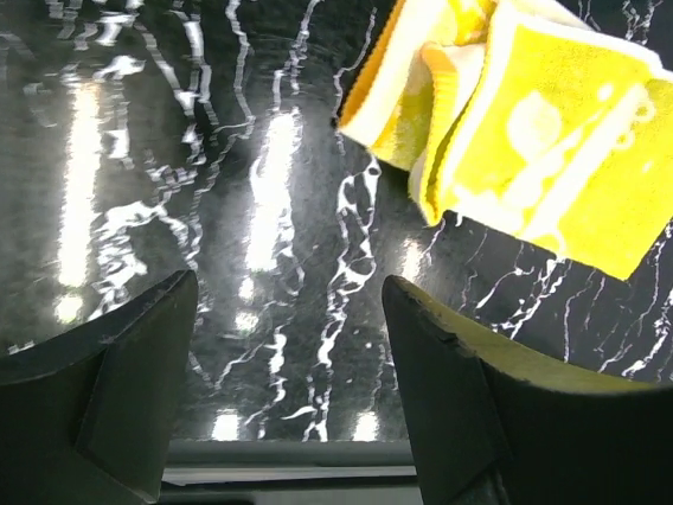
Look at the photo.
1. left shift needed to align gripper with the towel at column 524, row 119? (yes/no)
no
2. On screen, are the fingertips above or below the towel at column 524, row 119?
below
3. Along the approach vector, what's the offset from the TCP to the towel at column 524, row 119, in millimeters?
about 137 mm
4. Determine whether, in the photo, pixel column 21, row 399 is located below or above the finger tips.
below
